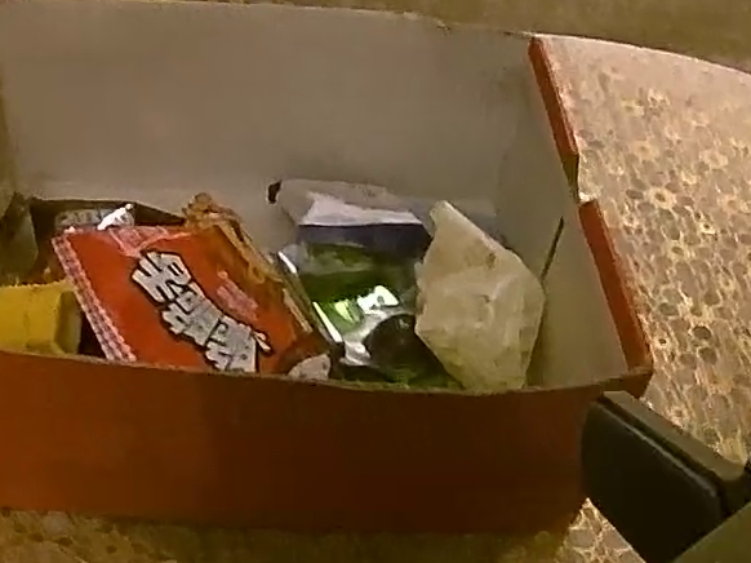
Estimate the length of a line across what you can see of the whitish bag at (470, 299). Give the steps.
Real size: about 5.4 cm
Edges: (416, 288), (542, 314)
Size in the image = sqrt((542 - 416)^2 + (314 - 288)^2) = 129 px
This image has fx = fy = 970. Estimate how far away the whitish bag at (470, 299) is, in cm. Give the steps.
Depth = focal length * real size / size in the image = 970 * 5.4 / 129 = 40.6 cm
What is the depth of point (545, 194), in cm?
40.7
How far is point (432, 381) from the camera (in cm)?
38.7
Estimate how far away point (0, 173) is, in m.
0.49
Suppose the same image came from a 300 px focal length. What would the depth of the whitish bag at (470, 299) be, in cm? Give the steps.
Depth = focal length * real size / size in the image = 300 * 5.4 / 129 = 12.6 cm
